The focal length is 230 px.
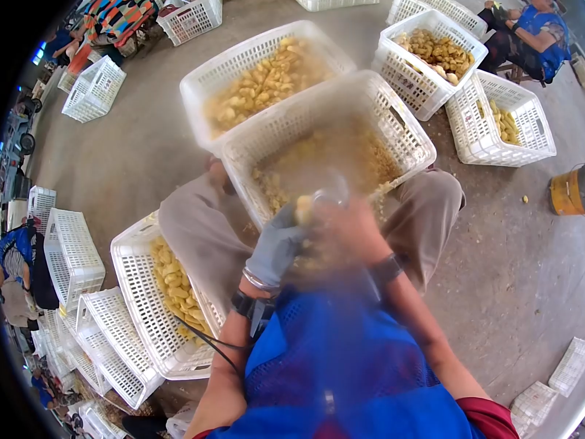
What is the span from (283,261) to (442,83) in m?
0.775

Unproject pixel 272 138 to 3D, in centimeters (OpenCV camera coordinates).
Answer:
(-7.1, -26.5, 70.8)

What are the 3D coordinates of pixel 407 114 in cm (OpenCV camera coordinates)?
(30.9, -30.3, 52.6)

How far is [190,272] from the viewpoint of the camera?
0.417 m

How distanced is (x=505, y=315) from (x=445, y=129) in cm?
101.4

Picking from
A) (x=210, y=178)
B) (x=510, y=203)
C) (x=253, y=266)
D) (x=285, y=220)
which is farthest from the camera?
(x=510, y=203)

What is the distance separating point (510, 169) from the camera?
2.358 feet

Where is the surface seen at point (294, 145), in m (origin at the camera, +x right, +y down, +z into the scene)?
(0.000, -0.278, 0.815)

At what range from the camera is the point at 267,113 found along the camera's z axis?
56.7 cm

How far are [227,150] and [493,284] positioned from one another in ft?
4.066

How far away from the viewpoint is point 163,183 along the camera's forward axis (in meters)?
0.883

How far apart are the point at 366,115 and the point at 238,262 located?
68.8cm

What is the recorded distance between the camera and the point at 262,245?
35.7 cm

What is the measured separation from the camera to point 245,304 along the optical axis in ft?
1.132

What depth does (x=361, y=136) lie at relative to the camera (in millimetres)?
806

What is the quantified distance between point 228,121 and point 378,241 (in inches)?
25.90

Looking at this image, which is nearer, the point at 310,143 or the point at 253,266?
the point at 253,266

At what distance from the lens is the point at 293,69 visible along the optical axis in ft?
2.311

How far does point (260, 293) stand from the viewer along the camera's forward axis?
14.13 inches

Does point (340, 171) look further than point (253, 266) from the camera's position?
Yes

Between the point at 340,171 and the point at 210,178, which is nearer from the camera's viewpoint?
the point at 210,178

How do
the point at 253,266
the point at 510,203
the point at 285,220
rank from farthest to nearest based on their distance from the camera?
the point at 510,203 > the point at 285,220 > the point at 253,266

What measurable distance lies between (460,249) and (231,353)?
91.9cm
